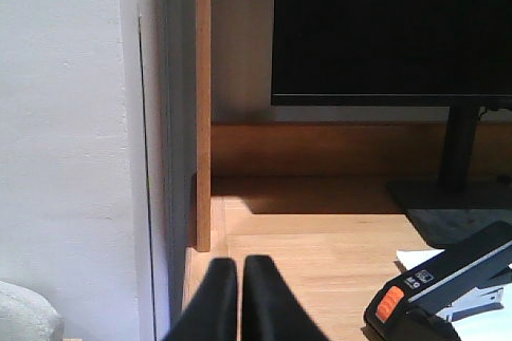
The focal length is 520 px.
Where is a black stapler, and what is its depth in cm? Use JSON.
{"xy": [455, 285], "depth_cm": 43.7}
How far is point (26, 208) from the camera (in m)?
0.542
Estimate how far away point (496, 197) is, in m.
0.711
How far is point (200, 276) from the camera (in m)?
0.537
